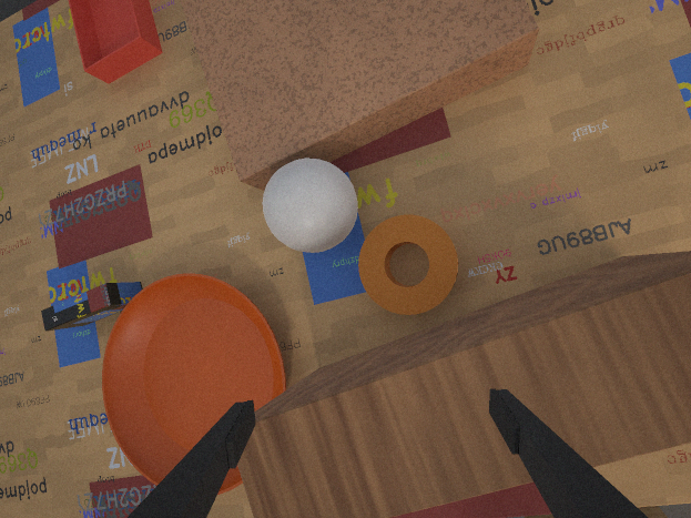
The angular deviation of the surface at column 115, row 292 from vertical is 0 deg.
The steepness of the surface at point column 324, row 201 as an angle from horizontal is 39 deg.
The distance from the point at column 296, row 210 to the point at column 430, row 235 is 9 cm.
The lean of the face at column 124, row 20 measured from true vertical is 90 deg.
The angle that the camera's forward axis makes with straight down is 19 deg.
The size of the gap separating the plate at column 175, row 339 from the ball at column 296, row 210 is 6 cm.
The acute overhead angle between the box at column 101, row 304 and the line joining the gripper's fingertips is 17 deg.
